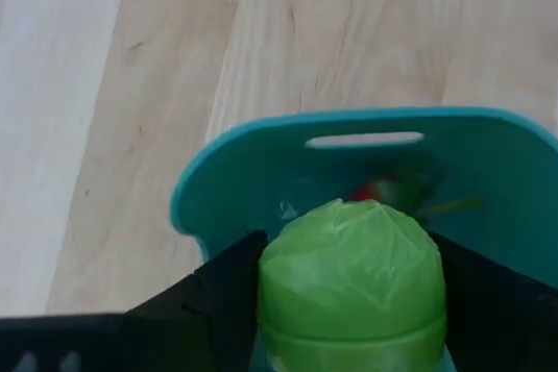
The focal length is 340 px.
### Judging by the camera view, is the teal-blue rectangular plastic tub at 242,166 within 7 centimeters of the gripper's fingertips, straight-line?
yes

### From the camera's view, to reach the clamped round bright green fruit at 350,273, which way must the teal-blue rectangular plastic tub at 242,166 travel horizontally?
right

